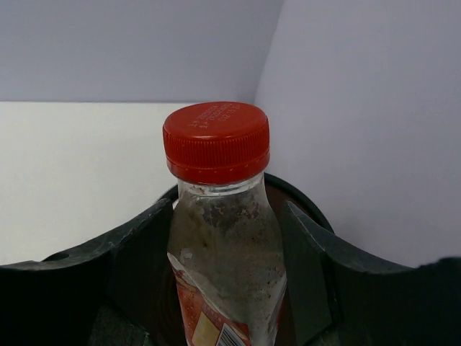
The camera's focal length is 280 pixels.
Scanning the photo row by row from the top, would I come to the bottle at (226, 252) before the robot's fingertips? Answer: No.
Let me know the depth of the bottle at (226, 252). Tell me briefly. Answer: The depth at the bottle at (226, 252) is 11.7cm.
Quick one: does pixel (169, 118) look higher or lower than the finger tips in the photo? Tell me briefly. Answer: Pixel (169, 118) is higher in the photo.
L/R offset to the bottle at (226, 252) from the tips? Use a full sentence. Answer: Lining my fingers up with the bottle at (226, 252) takes a sideways move of 0.2cm to the right.
